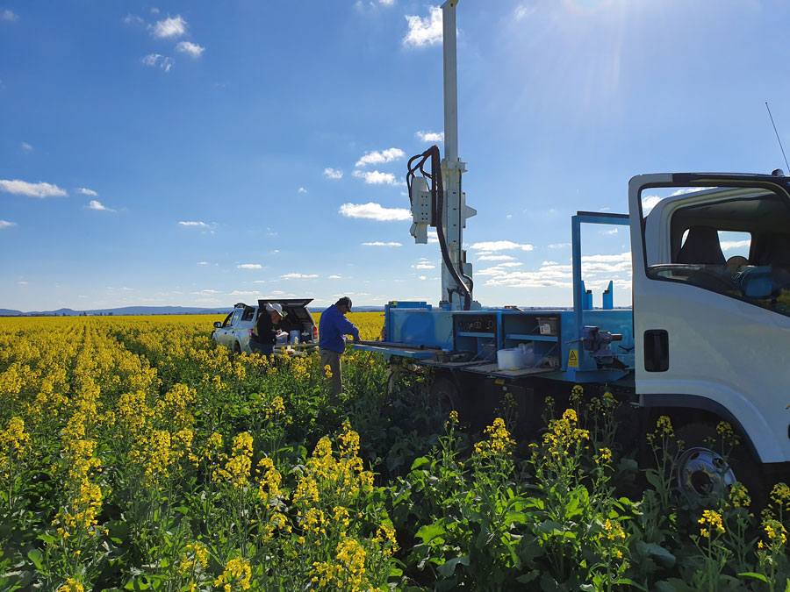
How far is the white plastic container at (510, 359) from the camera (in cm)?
580.5
